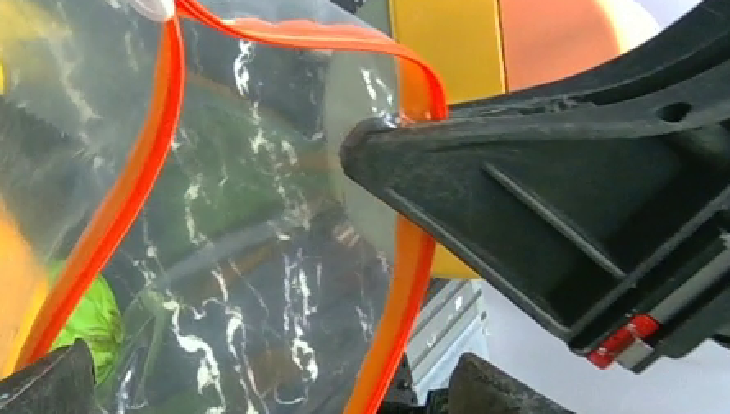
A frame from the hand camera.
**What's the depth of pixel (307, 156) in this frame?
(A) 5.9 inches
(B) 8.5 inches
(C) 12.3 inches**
B

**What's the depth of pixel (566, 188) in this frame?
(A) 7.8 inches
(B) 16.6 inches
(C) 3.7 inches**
A

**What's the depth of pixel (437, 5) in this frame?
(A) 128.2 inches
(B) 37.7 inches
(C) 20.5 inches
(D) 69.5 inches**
C

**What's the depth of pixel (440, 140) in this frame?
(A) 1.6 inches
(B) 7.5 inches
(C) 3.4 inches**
B

